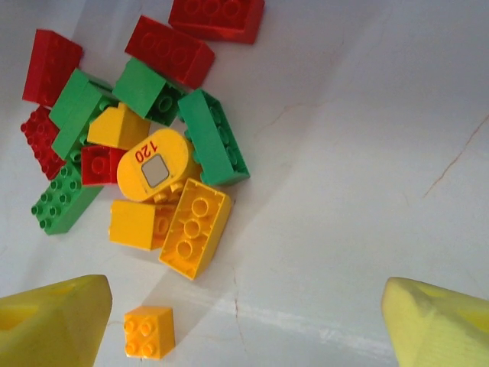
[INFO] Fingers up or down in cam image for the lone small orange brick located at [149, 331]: down
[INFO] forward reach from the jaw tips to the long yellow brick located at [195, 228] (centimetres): 10.7
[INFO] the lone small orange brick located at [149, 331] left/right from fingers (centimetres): left by 7.1
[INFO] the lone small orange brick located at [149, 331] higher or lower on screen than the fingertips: lower
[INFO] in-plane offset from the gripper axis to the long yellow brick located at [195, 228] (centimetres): left by 3.6 / down by 5.2
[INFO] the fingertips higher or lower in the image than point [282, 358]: higher
